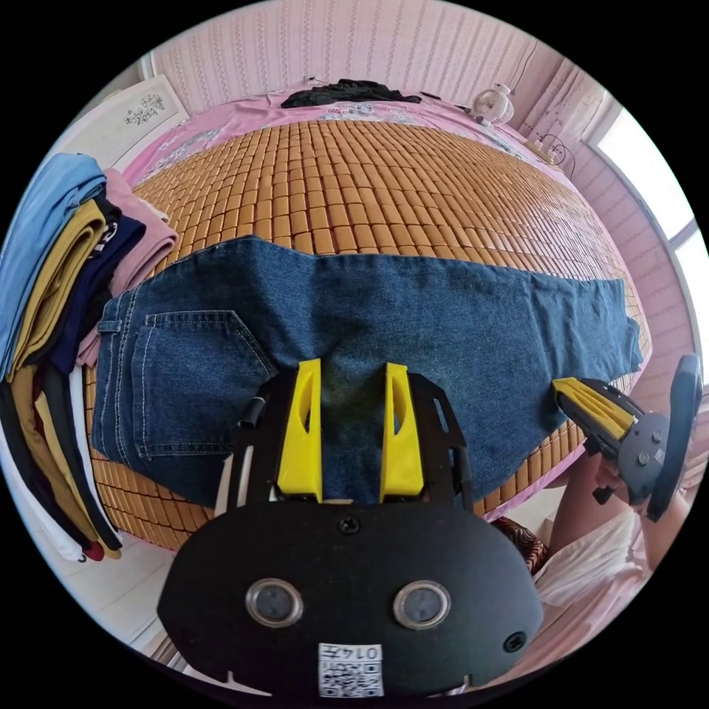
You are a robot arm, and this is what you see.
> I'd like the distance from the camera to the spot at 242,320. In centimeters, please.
about 18.5cm
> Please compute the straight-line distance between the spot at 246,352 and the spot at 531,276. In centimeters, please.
about 43.8cm
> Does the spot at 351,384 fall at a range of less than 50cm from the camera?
yep
